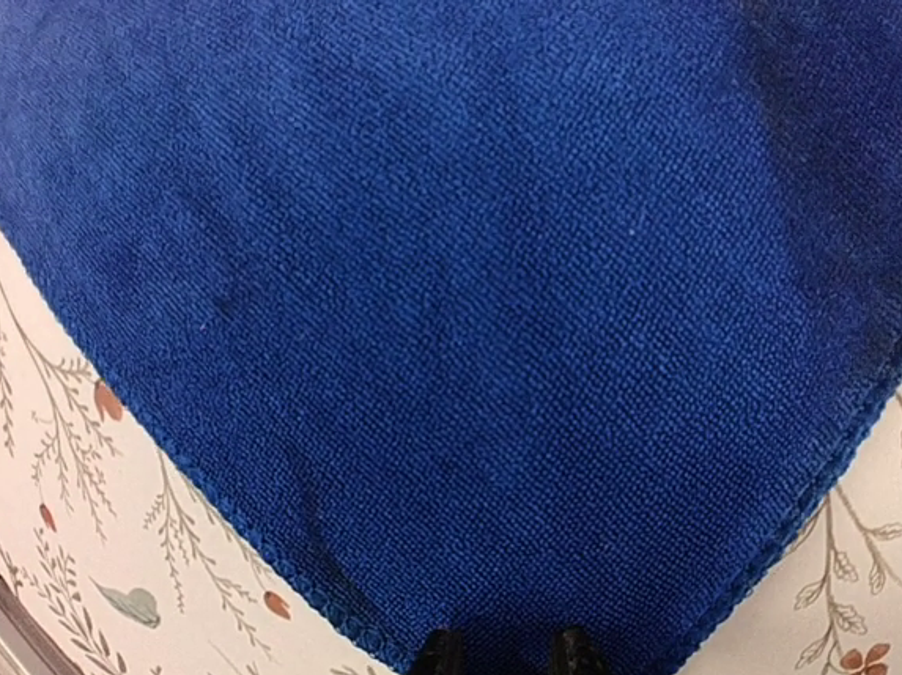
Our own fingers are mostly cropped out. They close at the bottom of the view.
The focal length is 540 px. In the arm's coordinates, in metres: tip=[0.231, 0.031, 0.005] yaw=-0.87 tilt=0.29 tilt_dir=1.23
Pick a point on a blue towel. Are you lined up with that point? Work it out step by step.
Blue towel: pixel (515, 307)
Going straight down, the gripper lands at: (505, 649)
Error right in the picture ≈ 0.003 m
Error up in the picture ≈ 0.064 m
Picture right, in the arm's axes = (cos(yaw), sin(yaw)) = (cos(-0.87), sin(-0.87)) = (0.645, -0.764)
Picture up, in the arm's axes = (-sin(yaw), cos(yaw)) = (0.764, 0.645)
Move = error right × picture right + error up × picture up = 0.003 × (0.645, -0.764) + 0.064 × (0.764, 0.645) = (0.051, 0.039) m
New position = tip + move = (0.231, 0.031) + (0.051, 0.039) = (0.282, 0.070) m
Length of the move = √(0.051² + 0.039²) = 0.064 m
Lined up (within 0.02 m)? 0.064 ≥ 0.02, so no
